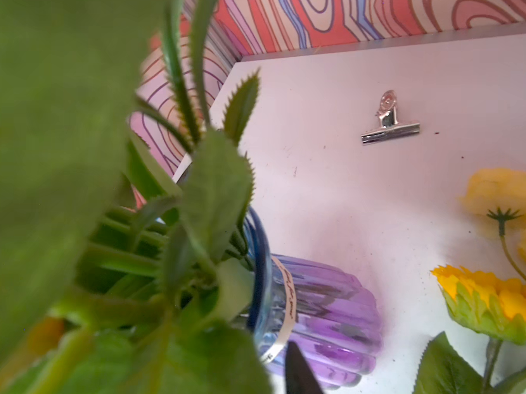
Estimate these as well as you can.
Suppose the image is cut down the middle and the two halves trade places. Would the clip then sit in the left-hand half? yes
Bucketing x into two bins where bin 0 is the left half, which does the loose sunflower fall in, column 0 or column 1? column 1
